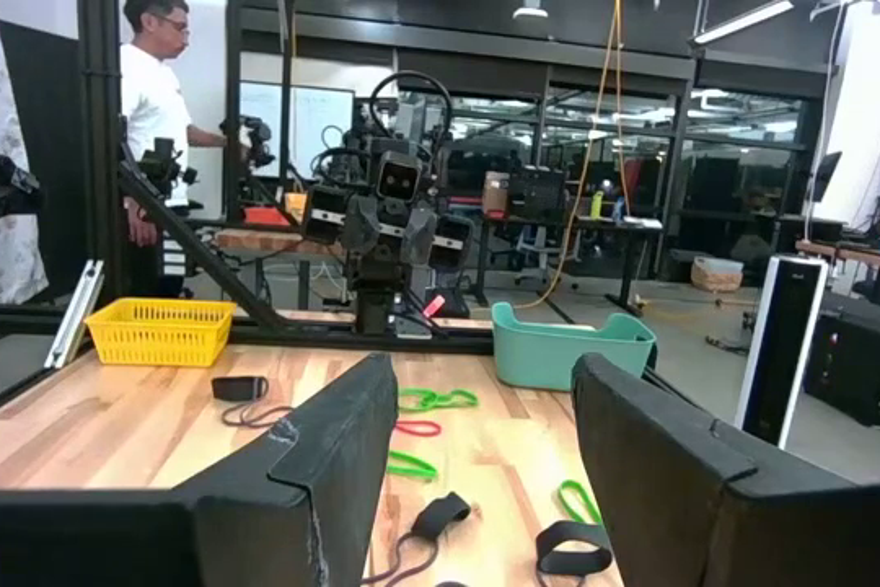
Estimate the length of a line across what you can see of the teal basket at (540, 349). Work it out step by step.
True size: about 18.5 cm
Edge pixels: (494, 343), (647, 357)
Size in pixels = sqrt((647 - 494)^2 + (357 - 343)^2) = 154 px
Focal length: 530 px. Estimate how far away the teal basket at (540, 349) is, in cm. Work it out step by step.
Distance = focal length * true size / size in pixels = 530 * 18.5 / 154 = 63.7 cm
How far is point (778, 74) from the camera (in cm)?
397.6
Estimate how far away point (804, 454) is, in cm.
227.5
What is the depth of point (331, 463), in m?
0.064
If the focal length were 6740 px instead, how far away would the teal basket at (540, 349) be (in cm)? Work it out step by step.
Distance = focal length * true size / size in pixels = 6740 * 18.5 / 154 = 809.7 cm
